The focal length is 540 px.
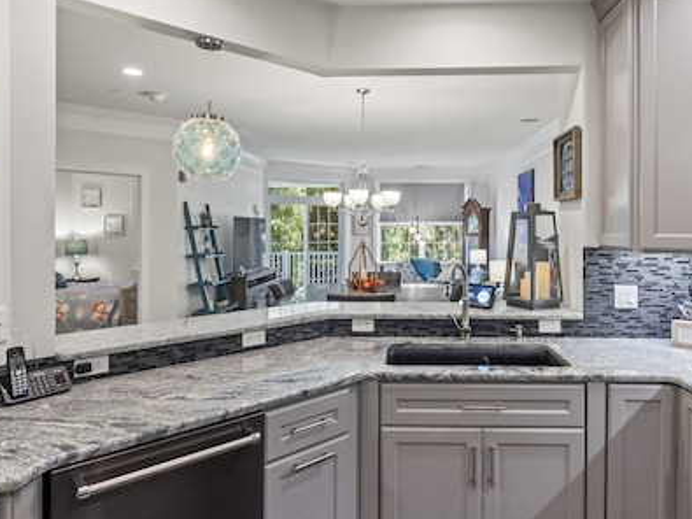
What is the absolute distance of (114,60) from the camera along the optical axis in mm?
3664

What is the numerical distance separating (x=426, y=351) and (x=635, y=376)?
2.93 feet

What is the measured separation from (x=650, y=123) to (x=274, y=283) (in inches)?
210

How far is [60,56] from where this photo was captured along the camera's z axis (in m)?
3.61

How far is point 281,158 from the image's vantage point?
8.79m

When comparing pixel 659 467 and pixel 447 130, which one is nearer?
pixel 659 467

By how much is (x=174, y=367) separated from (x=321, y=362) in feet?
1.92

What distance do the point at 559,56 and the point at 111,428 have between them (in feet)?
8.10

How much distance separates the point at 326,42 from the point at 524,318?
5.57 ft

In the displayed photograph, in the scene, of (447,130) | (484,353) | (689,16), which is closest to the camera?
(689,16)

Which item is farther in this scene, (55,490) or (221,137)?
(221,137)

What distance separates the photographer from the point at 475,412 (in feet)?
7.08

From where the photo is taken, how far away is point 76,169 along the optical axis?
17.0ft

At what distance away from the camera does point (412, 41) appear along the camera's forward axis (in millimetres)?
2663

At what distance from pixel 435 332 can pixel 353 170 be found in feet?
25.2

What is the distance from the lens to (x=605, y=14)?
2432 mm

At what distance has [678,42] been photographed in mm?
2040

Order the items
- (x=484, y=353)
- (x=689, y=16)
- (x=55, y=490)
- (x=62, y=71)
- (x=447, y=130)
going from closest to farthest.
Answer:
(x=55, y=490) < (x=689, y=16) < (x=484, y=353) < (x=62, y=71) < (x=447, y=130)

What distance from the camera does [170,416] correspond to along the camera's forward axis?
1685mm

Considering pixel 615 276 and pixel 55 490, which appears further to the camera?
pixel 615 276

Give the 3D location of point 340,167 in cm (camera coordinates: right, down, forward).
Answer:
(-7, -170, 994)

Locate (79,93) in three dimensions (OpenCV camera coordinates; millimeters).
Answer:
(-2182, -1382, 4644)

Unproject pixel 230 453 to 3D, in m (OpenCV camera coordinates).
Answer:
(-0.34, 0.59, 1.74)
